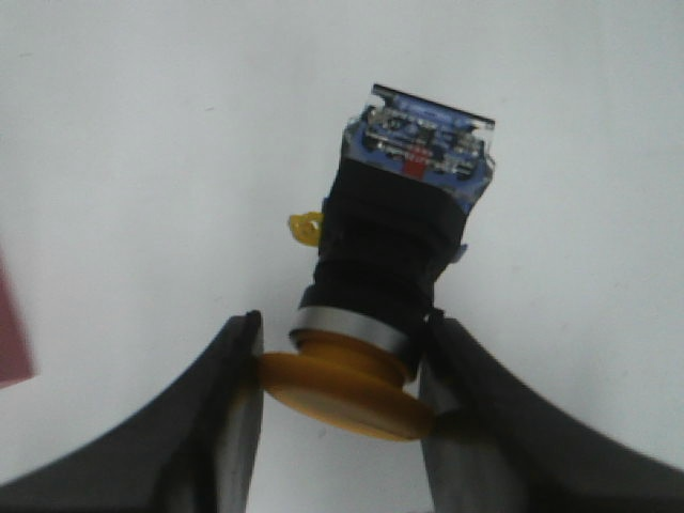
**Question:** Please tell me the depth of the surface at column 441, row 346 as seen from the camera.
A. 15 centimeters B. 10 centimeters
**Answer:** B. 10 centimeters

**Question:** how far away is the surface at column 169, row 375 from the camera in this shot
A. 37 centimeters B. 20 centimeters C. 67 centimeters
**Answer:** B. 20 centimeters

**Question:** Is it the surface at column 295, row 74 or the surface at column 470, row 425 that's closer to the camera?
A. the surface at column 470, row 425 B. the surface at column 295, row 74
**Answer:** A. the surface at column 470, row 425

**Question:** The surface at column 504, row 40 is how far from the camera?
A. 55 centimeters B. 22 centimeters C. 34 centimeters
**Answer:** B. 22 centimeters

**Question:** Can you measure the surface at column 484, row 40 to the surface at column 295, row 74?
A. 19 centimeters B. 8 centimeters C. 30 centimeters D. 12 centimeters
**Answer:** B. 8 centimeters

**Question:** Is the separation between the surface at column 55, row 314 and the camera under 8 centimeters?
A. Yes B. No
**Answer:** B. No

